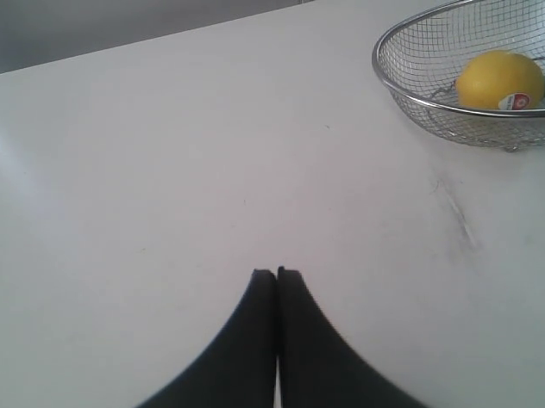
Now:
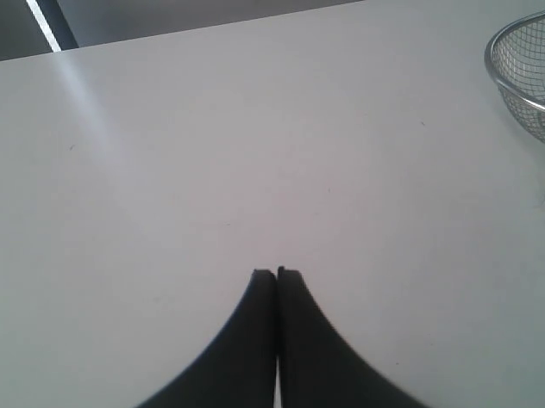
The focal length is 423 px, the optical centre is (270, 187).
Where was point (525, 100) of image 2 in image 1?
[411, 98]
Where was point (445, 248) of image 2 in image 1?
[355, 242]
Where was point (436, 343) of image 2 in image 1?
[353, 333]
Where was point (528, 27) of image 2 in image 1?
[409, 29]
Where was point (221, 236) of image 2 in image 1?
[139, 261]
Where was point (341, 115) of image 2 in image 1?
[252, 125]
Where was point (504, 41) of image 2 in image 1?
[389, 43]
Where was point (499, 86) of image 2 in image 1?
[387, 87]
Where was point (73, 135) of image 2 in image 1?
out of view
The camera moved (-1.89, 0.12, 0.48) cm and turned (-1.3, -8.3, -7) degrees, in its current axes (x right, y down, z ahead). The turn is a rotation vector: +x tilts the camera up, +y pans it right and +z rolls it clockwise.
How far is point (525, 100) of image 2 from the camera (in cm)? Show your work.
Same point in image 1: (411, 98)
Lens distortion: small
Corrected for the turn = (411, 98) rotated by (1.3, 8.3, 7) degrees = (495, 105)
Parallax in x = 495 - 525 = -30 px
Pixels from centre = 495 - 270 = 225 px
Depth = (focal length × move right - pixels from centre × move ahead) / parallax = (423 × (-1.89) - 225 × 0.48) / (-30) = (-799.47 - 108) / (-30) = -907.47 / (-30) = 30.2 cm
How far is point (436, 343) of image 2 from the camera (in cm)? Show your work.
Same point in image 1: (353, 333)
Lens distortion: small
Corrected for the turn = (353, 333) rotated by (1.3, 8.3, 7) degrees = (399, 341)
Parallax in x = 399 - 436 = -37 px
Pixels from centre = 399 - 270 = 129 px
Depth = (focal length × move right - pixels from centre × move ahead) / parallax = (423 × (-1.89) - 129 × 0.48) / (-37) = (-799.47 - 61.92) / (-37) = -861.39 / (-37) = 23.3 cm
